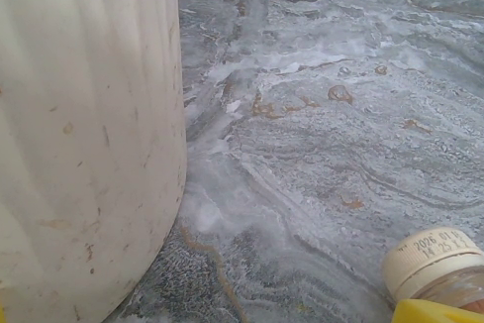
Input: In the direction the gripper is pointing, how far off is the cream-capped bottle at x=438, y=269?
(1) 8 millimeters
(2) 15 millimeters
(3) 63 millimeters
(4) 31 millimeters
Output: (4) 31 millimeters
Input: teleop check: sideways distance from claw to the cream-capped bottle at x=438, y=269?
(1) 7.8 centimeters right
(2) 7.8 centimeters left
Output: (1) 7.8 centimeters right
